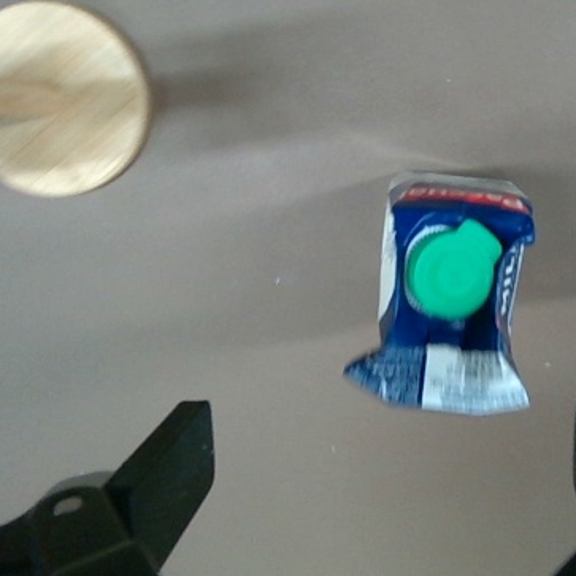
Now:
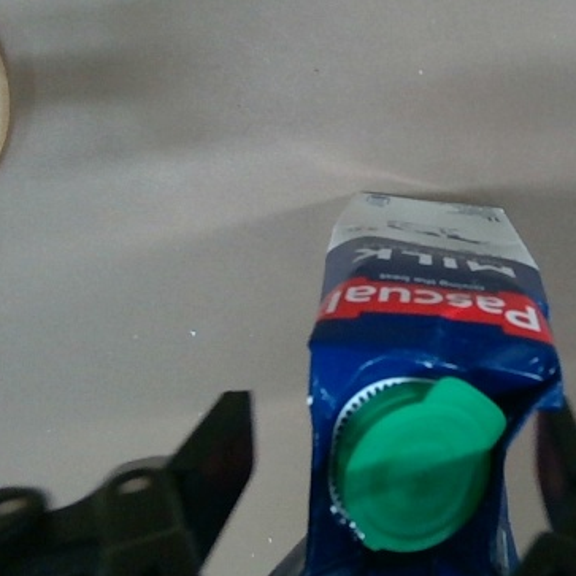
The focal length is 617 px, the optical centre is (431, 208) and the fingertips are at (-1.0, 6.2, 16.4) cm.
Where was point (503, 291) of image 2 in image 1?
[503, 195]
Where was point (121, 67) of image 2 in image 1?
[230, 81]
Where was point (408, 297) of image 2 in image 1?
[445, 192]
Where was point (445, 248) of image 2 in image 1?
[467, 189]
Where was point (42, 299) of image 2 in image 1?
[166, 254]
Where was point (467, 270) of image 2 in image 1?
[481, 189]
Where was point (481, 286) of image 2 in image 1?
[489, 192]
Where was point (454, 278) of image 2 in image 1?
[473, 190]
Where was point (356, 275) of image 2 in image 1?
[414, 185]
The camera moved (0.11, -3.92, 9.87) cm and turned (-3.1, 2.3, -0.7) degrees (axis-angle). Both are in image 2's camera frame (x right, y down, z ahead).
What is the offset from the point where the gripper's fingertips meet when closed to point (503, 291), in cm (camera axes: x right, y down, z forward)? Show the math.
In image 1: (503, 195)
Lens distortion: small
With the camera's turn undone = (503, 195) rotated by (3.1, -2.3, 0.7) degrees = (479, 162)
Parallax in y = 162 - 291 = -129 px
Pixels from centre = 162 - 208 = -46 px
Depth = (focal length * move down - pixels from centre * move ahead) / parallax = (617 * (-3.92) - (-46) * 9.87) / (-129) = (-2418.64 - (-454.02)) / (-129) = -1964.62 / (-129) = 15.2 cm
Right of the camera = (x - centre x) * depth / focal length = (503 - 431) * 15.2 / 617 = 1.8 cm
Down from the camera = (y - centre y) * depth / focal length = (291 - 208) * 15.2 / 617 = 2.0 cm
From the fingertips = (right, down, depth) - fingertips = (1.8, 2.0, 15.2) - (-1.0, 6.2, 16.4) = (2.8, -4.2, -1.2) cm
Between the fingers? no
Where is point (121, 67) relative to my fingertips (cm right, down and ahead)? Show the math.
In image 1: (230, 81)
Lens distortion: small
With the camera's turn undone = (230, 81) rotated by (3.1, -2.3, 0.7) degrees = (201, 41)
Parallax in x = 201 - 121 = 80 px
Pixels from centre = 201 - 431 = -230 px
Depth = (focal length * move right - pixels from centre * move ahead) / parallax = (617 * 0.11 - (-230) * 9.87) / 80 = (67.87 - (-2270.1)) / 80 = 2337.97 / 80 = 29.2 cm
Right of the camera = (x - centre x) * depth / focal length = (121 - 431) * 29.2 / 617 = -14.7 cm
Down from the camera = (y - centre y) * depth / focal length = (67 - 208) * 29.2 / 617 = -6.7 cm
From the fingertips = (right, down, depth) - fingertips = (-14.7, -6.7, 29.2) - (-1.0, 6.2, 16.4) = (-13.7, -12.9, 12.8) cm
Between the fingers? no
